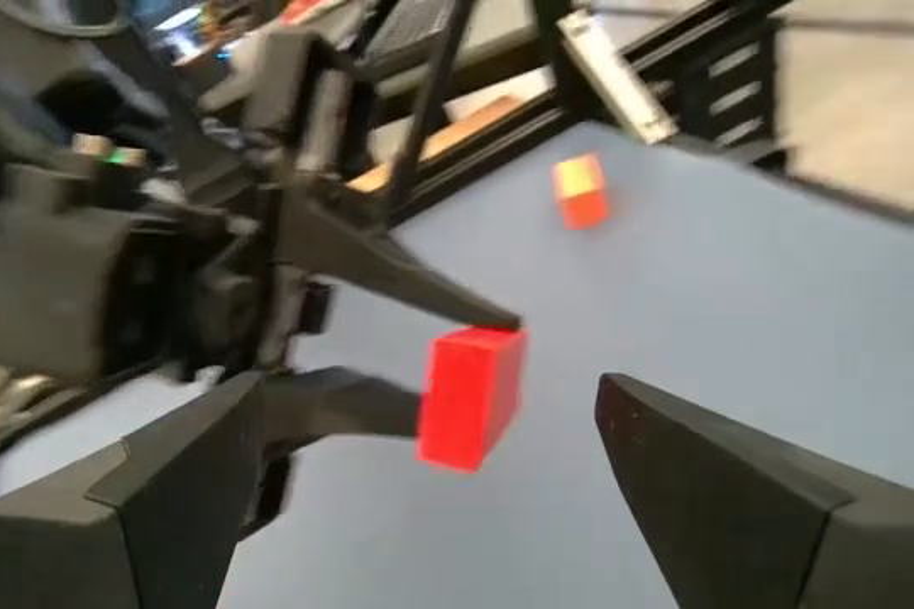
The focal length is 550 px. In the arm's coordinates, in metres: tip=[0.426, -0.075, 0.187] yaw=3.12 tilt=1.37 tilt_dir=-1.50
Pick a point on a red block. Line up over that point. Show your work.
Red block: pixel (478, 356)
Going straight down, the gripper lands: below the picture
Gap right in the picture ≈ 0.009 m
Gap up in the picture ≈ 0.026 m
Picture right, in the arm's axes = (cos(yaw), sin(yaw)) = (cos(3.12), sin(3.12)) = (-1.000, 0.022)
Picture up, in the arm's axes = (-sin(yaw), cos(yaw)) = (-0.022, -1.000)
Move = gap right * picture right + gap up * picture up = 0.009 * (-1.000, 0.022) + 0.026 * (-0.022, -1.000) = (-0.010, -0.026) m
New position = tip + move = (0.426, -0.075) + (-0.010, -0.026) = (0.416, -0.101) m
Distance to move = sqrt((-0.010)^2 + (-0.026)^2) = 0.028 m
Lined up to begin with (within 0.02 m)? 0.028 >= 0.02, so no
